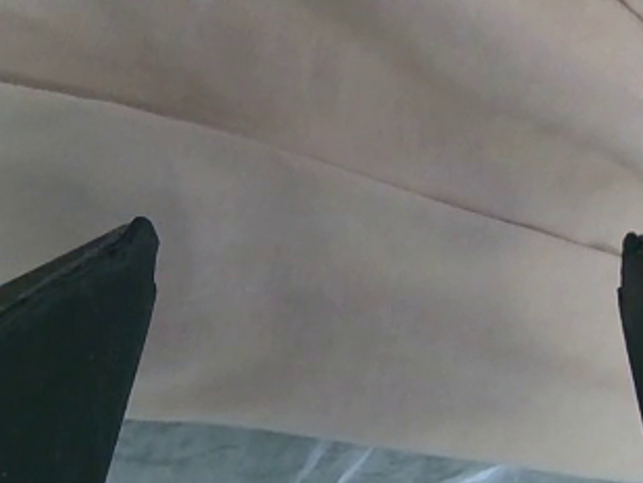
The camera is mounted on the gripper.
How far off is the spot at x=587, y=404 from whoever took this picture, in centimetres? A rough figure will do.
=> ~24 centimeters.
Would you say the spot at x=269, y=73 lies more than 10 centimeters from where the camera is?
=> Yes.
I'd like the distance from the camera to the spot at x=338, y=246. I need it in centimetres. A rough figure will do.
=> ~20 centimeters.
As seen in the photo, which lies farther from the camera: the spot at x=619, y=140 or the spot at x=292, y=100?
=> The spot at x=619, y=140.
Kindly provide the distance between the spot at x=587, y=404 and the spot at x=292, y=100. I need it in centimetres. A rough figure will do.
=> ~13 centimeters.
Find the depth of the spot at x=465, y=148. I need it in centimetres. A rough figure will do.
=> ~20 centimeters.
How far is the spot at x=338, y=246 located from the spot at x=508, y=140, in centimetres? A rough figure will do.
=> ~5 centimeters.
